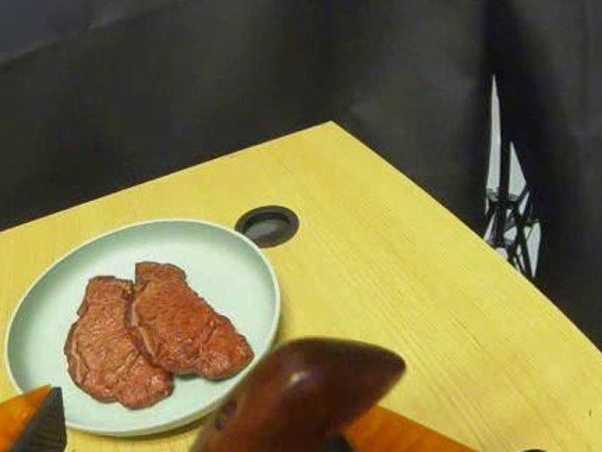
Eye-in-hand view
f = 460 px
Work out how far the spot at pixel (218, 230) is from the camera's viewpoint.
Options: 6.8 inches | 3.6 inches | 24.3 inches | 12.9 inches
=> 12.9 inches
The spot at pixel (137, 117) is how far from the camera?
Options: 59.8 inches | 20.1 inches | 34.6 inches
=> 20.1 inches
I want to know how far the spot at pixel (211, 253) is from the spot at pixel (283, 310).
Options: 7.3 inches | 4.7 inches | 1.9 inches | 3.0 inches
=> 3.0 inches
Compute the depth of the spot at pixel (172, 331) in camera coordinates.
Options: 5.6 inches | 10.3 inches
=> 10.3 inches
How far from the camera would you say the spot at pixel (371, 49) is?
Options: 22.8 inches | 32.4 inches
=> 22.8 inches
Estimate depth: the spot at pixel (283, 310).
Options: 11.9 inches | 7.4 inches
=> 11.9 inches
Estimate depth: the spot at pixel (199, 299).
Options: 6.5 inches | 11.5 inches
=> 11.5 inches
Compute the depth of the spot at pixel (211, 253) in camera coordinates.
Options: 13.0 inches | 8.1 inches
=> 13.0 inches
